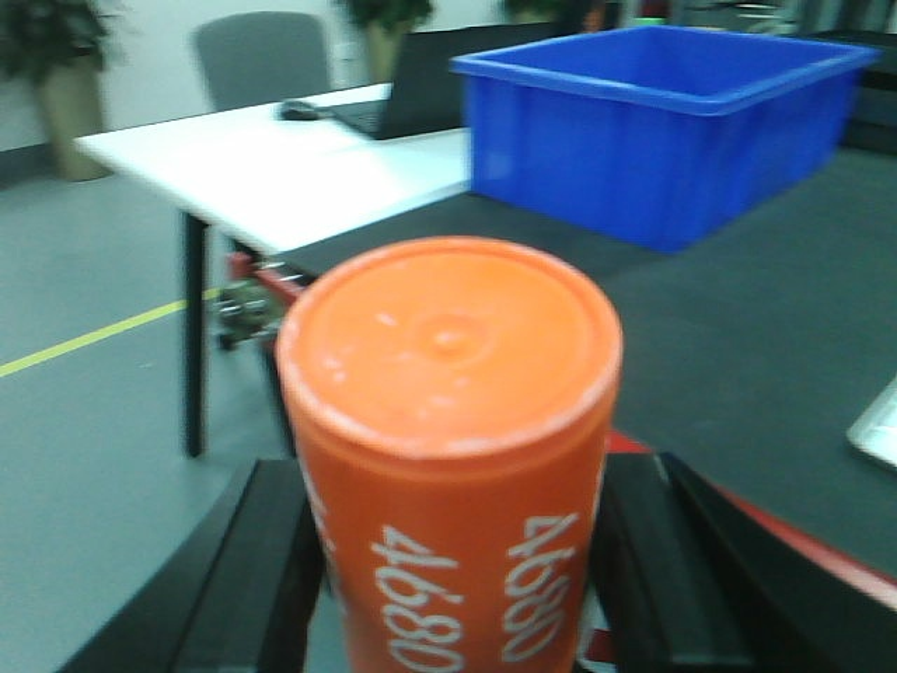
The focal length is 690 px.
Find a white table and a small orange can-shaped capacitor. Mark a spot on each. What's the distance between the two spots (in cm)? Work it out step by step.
White table: pixel (281, 168), depth ≈ 114.9 cm
Small orange can-shaped capacitor: pixel (449, 407), depth ≈ 8.4 cm
Difference in the image plane ≈ 37.3 cm
Depth difference = 114.9 - 8.4 = 106.5 cm
Straight-line distance = √(difference in the image plane² + depth difference²) = √(37.3² + 106.5²) = 112.8 cm
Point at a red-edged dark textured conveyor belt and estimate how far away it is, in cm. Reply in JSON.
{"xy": [757, 309], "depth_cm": 69.7}
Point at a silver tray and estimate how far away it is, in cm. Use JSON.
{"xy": [880, 421], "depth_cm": 53.5}
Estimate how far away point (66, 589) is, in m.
1.32
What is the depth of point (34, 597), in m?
1.30
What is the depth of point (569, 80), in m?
0.76
